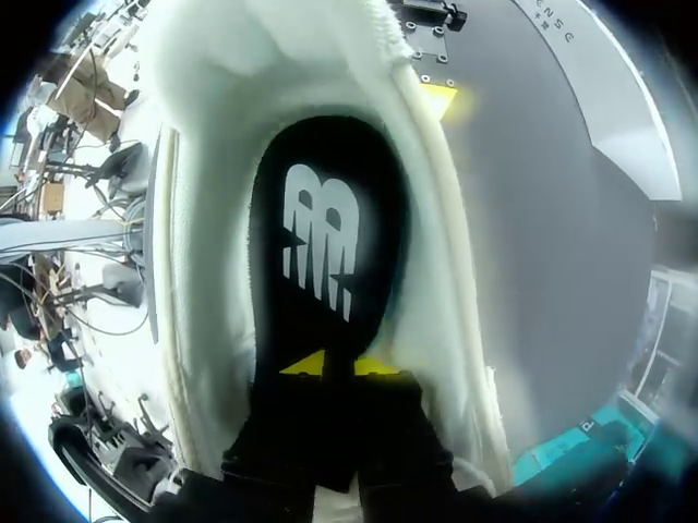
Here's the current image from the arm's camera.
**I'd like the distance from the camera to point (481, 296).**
It's roughly 12.0cm from the lens.

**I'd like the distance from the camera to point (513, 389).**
It's roughly 12.6cm from the lens.

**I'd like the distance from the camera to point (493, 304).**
It's roughly 12.0cm from the lens.

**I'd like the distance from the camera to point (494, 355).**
It's roughly 12.4cm from the lens.

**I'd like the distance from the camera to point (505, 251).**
It's roughly 11.6cm from the lens.

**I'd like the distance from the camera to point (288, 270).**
It's roughly 9.2cm from the lens.

